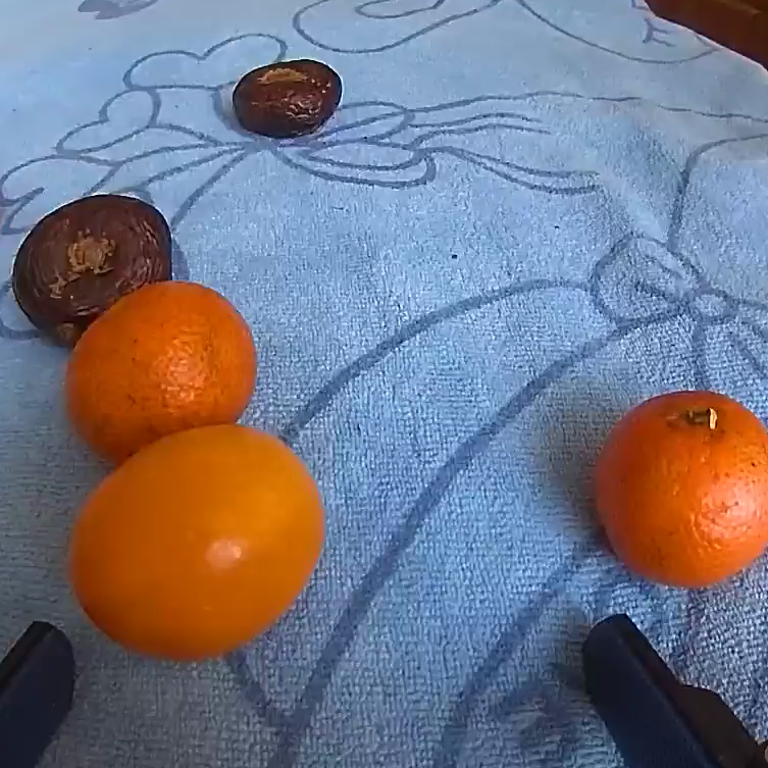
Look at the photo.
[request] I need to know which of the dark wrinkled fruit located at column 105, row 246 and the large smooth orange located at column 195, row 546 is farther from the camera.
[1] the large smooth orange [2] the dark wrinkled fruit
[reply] 2
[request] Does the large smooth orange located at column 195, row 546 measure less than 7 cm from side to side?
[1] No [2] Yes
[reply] 2
